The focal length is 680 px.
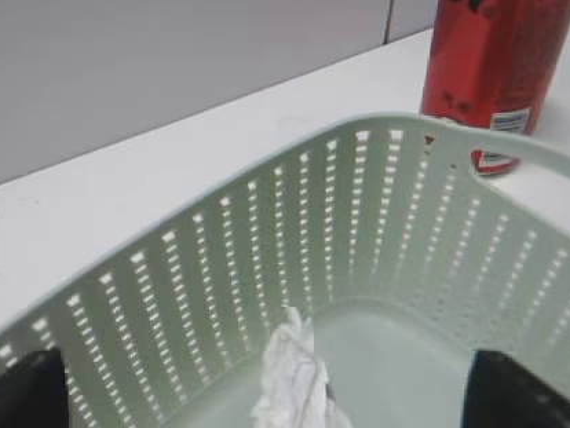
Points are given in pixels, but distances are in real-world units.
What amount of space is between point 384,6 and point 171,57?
159 millimetres

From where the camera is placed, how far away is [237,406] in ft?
0.85

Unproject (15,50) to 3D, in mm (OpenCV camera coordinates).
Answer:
(-131, -80, 326)

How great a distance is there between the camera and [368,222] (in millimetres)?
280

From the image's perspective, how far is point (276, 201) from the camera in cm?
24.9

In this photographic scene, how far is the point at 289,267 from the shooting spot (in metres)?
0.27

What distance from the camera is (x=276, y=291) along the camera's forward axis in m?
0.27

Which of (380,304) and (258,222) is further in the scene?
(380,304)

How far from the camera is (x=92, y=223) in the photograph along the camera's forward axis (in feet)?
1.10

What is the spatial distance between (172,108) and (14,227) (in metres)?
0.12

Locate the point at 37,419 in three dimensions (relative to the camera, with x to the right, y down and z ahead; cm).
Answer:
(-3.8, 3.1, 10.2)

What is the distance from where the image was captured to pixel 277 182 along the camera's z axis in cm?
24.4

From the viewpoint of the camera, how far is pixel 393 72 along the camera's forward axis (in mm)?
438

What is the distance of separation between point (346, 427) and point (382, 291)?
0.06 m

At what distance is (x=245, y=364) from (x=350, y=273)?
0.195 feet

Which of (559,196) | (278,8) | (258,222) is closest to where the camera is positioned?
(258,222)

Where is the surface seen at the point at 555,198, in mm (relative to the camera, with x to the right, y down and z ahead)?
(132, -7, 342)

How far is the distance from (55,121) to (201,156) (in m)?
0.08

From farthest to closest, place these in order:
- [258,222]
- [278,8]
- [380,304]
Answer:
[278,8]
[380,304]
[258,222]

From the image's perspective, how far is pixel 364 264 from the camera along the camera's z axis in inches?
11.46

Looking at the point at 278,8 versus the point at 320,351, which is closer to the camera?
the point at 320,351

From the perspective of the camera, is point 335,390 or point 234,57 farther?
point 234,57

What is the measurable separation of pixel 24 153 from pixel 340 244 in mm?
188
